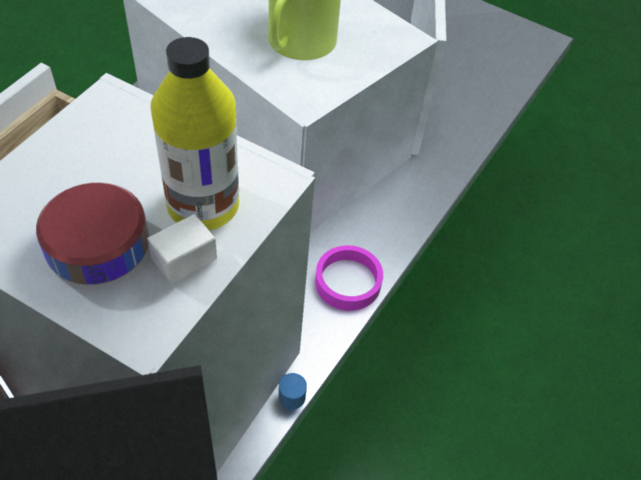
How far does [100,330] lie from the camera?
562mm

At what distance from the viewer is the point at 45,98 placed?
2.520 ft

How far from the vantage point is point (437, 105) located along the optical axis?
4.073 ft

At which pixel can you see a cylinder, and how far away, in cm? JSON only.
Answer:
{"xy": [292, 390], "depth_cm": 87.3}

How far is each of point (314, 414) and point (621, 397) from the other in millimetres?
697

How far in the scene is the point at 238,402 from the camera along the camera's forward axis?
783mm

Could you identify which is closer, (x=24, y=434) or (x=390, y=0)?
(x=24, y=434)

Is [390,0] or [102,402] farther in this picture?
[390,0]

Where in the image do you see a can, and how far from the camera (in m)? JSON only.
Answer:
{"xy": [93, 233], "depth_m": 0.574}

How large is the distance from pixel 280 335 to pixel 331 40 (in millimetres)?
389

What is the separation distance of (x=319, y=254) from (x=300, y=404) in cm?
23.6

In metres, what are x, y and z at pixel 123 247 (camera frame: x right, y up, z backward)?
(-0.154, -0.006, -0.569)

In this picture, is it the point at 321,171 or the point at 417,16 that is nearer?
the point at 321,171

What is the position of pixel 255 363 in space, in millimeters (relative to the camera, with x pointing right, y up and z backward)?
(-69, -132, -777)

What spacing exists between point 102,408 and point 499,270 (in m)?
1.514

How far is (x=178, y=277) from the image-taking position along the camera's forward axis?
0.589 metres

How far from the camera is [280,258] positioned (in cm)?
68.8

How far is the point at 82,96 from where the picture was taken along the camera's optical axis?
2.349 feet

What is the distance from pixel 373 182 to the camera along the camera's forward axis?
111.8 centimetres

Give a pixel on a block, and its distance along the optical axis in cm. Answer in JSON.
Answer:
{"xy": [183, 248], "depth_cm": 57.6}
